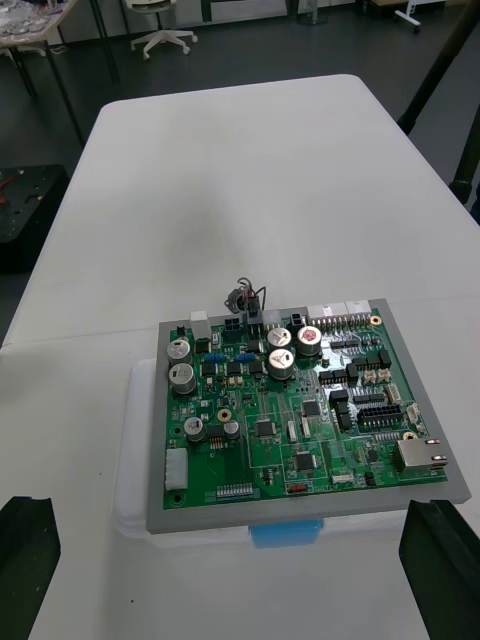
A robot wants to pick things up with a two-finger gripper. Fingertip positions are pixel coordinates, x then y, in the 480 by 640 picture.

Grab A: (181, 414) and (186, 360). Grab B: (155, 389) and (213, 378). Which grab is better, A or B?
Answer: B

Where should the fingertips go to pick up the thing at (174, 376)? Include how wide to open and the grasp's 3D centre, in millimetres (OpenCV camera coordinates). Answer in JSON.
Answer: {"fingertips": [[144, 390], [223, 375]], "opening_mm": 59, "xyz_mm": [-37, 45, 287]}

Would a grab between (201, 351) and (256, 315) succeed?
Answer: No

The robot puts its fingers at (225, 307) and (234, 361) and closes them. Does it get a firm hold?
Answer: Yes

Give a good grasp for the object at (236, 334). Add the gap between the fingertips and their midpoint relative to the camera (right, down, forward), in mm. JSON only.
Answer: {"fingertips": [[223, 314], [244, 351]], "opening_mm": 41, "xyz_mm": [-1, 9, 313]}

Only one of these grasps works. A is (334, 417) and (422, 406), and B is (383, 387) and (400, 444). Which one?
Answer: A

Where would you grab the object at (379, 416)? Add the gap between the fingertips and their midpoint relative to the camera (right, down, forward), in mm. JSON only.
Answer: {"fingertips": [[344, 419], [415, 412]], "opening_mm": 47, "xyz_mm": [96, 63, 259]}

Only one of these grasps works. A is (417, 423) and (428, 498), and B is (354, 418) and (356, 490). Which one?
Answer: A

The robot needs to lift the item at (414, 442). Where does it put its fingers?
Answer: [[406, 428], [428, 490]]

